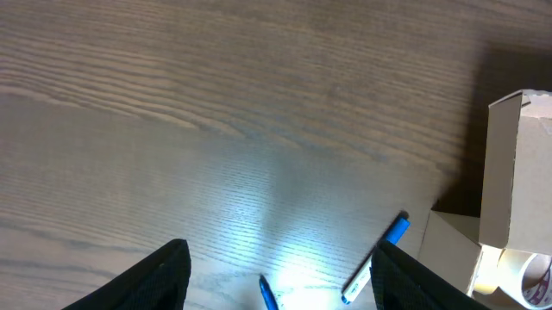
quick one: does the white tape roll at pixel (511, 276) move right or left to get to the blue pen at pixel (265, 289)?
left
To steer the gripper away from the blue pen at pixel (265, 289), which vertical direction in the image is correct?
up
